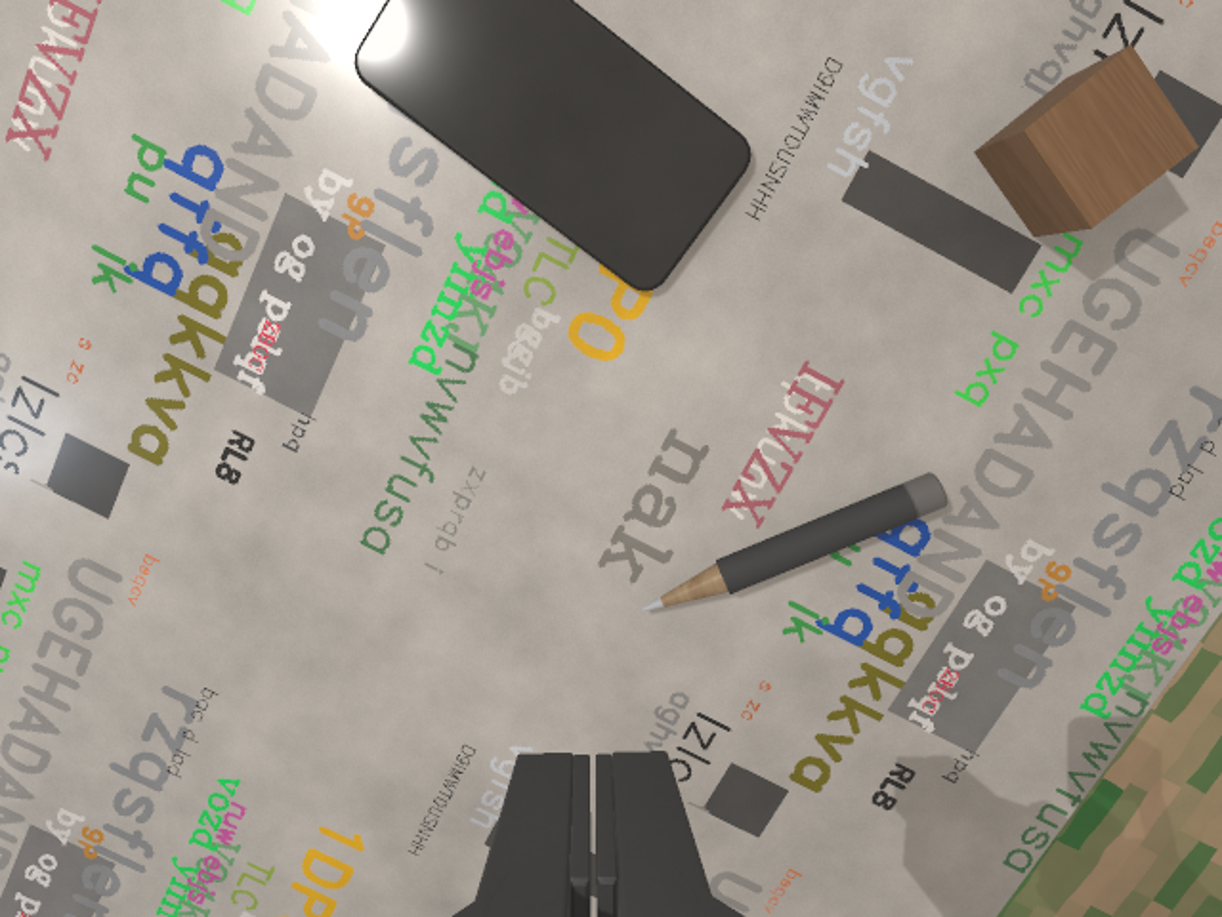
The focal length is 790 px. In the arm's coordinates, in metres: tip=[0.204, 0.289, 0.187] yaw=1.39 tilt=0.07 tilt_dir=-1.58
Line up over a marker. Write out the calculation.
Marker: pixel (812, 541)
Where the gripper would land: (629, 452)
Gap right in the image ≈ 0.081 m
Gap up in the image ≈ -0.037 m
Image right, in the arm's axes = (cos(yaw), sin(yaw)) = (cos(1.39), sin(1.39)) = (0.180, 0.984)
Image up, in the arm's axes = (-sin(yaw), cos(yaw)) = (-0.984, 0.180)
Move = gap right × image right + gap up × image up = 0.081 × (0.180, 0.984) + (-0.037) × (-0.984, 0.180) = (0.051, 0.073) m
Goal = tip + move = (0.204, 0.289) + (0.051, 0.073) = (0.255, 0.362) m
Length of the move = √(0.051² + 0.073²) = 0.089 m
Already lined up (within 0.02 m)? 0.089 ≥ 0.02, so no
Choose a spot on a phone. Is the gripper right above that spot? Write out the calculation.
Phone: pixel (562, 123)
Where the gripper would land: (629, 452)
Gap right in the image ≈ -0.028 m
Gap up in the image ≈ 0.139 m
Image right, in the arm's axes = (cos(yaw), sin(yaw)) = (cos(1.39), sin(1.39)) = (0.180, 0.984)
Image up, in the arm's axes = (-sin(yaw), cos(yaw)) = (-0.984, 0.180)
Move = gap right × image right + gap up × image up = -0.028 × (0.180, 0.984) + 0.139 × (-0.984, 0.180) = (-0.142, -0.003) m
Goal = tip + move = (0.204, 0.289) + (-0.142, -0.003) = (0.062, 0.286) m
Length of the move = √((-0.142)² + (-0.003)²) = 0.142 m
Lined up (within 0.02 m)? 0.142 ≥ 0.02, so no
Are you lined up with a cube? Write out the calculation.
Cube: pixel (1087, 146)
Where the gripper would land: (629, 452)
Gap right in the image ≈ 0.167 m
Gap up in the image ≈ 0.122 m
Image right, in the arm's axes = (cos(yaw), sin(yaw)) = (cos(1.39), sin(1.39)) = (0.180, 0.984)
Image up, in the arm's axes = (-sin(yaw), cos(yaw)) = (-0.984, 0.180)
Move = gap right × image right + gap up × image up = 0.167 × (0.180, 0.984) + 0.122 × (-0.984, 0.180) = (-0.090, 0.186) m
Goal = tip + move = (0.204, 0.289) + (-0.090, 0.186) = (0.114, 0.475) m
Length of the move = √((-0.090)² + 0.186²) = 0.207 m
Lined up (within 0.02 m)? 0.207 ≥ 0.02, so no
